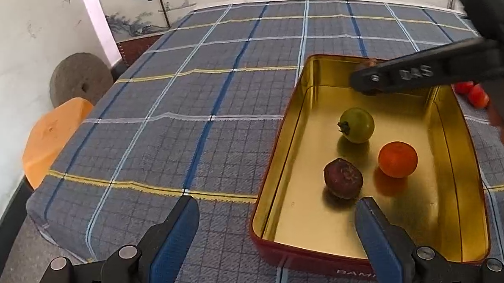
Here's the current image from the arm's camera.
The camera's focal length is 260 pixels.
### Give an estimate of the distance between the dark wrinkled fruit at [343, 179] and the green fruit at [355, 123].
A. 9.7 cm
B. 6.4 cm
B. 6.4 cm

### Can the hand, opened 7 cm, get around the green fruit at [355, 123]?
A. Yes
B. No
A. Yes

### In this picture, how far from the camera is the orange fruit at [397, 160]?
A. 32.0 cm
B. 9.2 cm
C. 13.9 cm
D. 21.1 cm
D. 21.1 cm

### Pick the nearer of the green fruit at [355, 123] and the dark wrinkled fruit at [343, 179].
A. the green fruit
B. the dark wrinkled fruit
B. the dark wrinkled fruit

